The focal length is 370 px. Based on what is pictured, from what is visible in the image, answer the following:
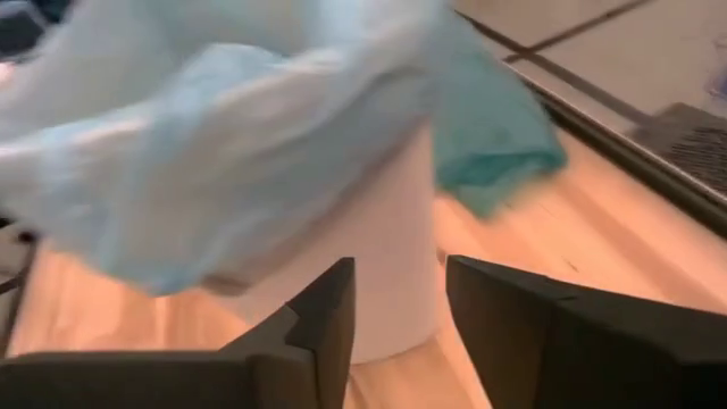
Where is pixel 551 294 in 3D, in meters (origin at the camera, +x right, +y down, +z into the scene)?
(0.032, 0.015, 0.063)

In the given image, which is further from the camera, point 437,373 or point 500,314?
point 437,373

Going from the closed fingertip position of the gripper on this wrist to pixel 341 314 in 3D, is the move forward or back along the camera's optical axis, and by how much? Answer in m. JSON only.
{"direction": "back", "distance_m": 0.027}

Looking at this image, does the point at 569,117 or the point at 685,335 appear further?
the point at 569,117

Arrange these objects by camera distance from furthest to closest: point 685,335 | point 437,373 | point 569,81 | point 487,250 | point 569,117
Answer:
point 569,81 → point 569,117 → point 487,250 → point 437,373 → point 685,335

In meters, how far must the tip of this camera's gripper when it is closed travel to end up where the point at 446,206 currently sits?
0.330

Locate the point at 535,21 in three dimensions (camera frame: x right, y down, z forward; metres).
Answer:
(0.980, -1.062, 2.088)

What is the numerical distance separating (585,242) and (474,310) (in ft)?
1.118

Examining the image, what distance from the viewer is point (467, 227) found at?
404 millimetres

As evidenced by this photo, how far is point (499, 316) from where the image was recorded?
6.8 centimetres

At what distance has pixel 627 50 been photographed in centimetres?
174.2

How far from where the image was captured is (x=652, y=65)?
1.642 m

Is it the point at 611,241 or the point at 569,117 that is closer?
the point at 611,241

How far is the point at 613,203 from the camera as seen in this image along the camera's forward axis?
38.2 centimetres

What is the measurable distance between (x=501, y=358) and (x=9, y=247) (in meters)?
0.763

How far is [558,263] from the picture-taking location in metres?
0.356

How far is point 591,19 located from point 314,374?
2505mm

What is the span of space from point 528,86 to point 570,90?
1.401 metres

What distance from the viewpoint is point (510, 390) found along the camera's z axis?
64 mm

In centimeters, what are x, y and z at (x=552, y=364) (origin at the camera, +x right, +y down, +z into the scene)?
(2.7, 2.2, 5.2)

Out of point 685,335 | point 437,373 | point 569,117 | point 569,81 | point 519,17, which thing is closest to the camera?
point 685,335

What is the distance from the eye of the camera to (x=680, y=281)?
0.321 m

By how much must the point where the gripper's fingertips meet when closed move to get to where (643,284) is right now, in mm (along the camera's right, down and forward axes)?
(240, 51, 217)

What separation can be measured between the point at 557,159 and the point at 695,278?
169mm

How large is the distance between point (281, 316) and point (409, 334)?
0.854 feet

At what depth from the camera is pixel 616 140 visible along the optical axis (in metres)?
0.416

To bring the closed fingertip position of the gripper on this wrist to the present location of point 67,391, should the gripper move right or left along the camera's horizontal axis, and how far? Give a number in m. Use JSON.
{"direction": "left", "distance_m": 0.041}
